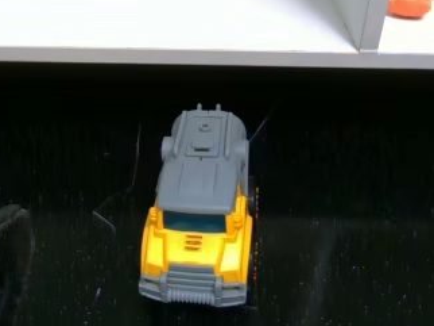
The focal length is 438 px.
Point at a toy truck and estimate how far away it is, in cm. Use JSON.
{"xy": [196, 214], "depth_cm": 22.1}
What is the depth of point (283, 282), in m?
0.258
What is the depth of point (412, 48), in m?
0.295
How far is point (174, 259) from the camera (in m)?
0.218
